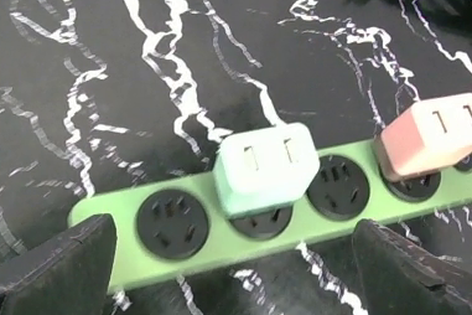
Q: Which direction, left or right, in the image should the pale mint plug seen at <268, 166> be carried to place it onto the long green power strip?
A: left
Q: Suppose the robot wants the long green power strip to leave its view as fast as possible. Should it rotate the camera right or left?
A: right
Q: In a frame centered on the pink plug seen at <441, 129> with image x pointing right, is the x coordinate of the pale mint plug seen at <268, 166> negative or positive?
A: negative
